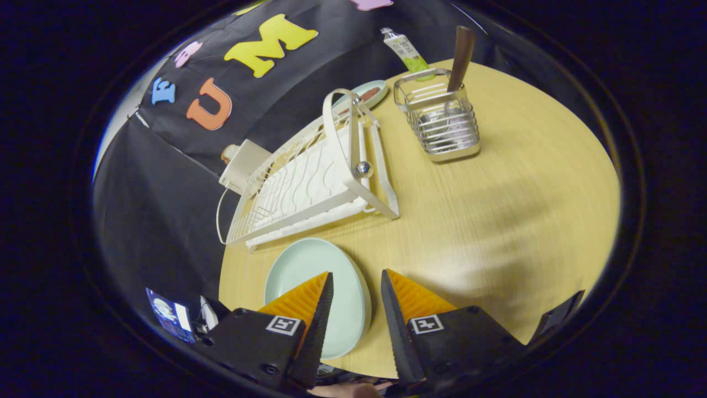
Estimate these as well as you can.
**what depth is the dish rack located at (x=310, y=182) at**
35.5 centimetres

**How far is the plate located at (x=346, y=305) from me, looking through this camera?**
16.3 centimetres

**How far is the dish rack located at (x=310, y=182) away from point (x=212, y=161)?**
101.7 centimetres

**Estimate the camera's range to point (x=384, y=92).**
36.5 centimetres

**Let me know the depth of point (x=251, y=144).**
56.9 centimetres

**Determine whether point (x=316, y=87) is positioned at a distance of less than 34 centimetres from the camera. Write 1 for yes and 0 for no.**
0

